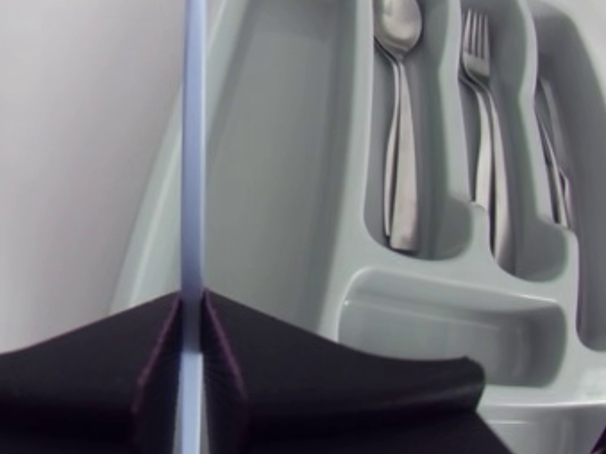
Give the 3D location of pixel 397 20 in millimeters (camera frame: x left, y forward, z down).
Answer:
(-76, 261, -143)

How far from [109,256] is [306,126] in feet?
0.444

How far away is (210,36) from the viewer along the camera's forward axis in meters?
0.190

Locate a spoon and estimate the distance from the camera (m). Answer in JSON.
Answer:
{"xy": [397, 81], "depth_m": 0.251}

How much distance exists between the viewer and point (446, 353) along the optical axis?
0.652 ft

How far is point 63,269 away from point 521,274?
0.261 metres

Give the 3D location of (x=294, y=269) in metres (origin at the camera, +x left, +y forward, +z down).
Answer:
(0.004, 0.204, 0.021)

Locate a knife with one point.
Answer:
(549, 143)

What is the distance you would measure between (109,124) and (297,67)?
12.7cm

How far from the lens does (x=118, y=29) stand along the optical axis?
0.254 metres

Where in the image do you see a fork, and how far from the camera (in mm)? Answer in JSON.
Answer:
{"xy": [481, 97], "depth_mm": 260}

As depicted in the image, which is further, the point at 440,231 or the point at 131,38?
the point at 131,38

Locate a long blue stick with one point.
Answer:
[193,90]

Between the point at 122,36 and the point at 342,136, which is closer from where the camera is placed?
the point at 342,136

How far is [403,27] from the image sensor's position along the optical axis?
0.861 ft

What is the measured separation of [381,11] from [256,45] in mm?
95

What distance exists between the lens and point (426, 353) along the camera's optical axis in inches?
7.77

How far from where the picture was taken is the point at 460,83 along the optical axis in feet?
0.867

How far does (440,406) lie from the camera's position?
0.159 ft

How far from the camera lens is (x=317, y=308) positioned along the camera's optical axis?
0.533ft
